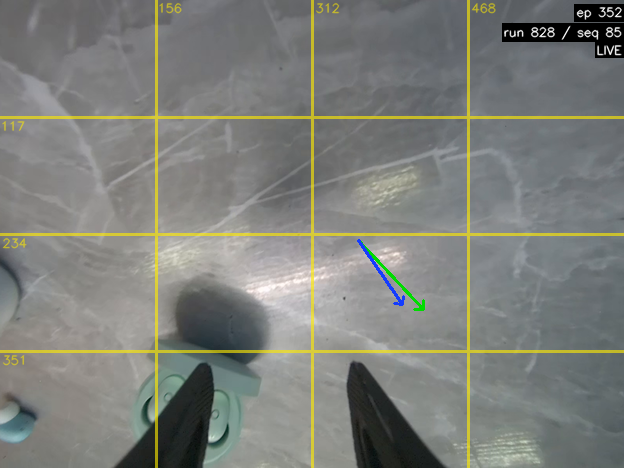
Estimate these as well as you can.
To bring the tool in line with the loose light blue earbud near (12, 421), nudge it left.
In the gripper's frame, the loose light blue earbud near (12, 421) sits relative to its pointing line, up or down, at 4 in down.
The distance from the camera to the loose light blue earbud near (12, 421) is 7 in.
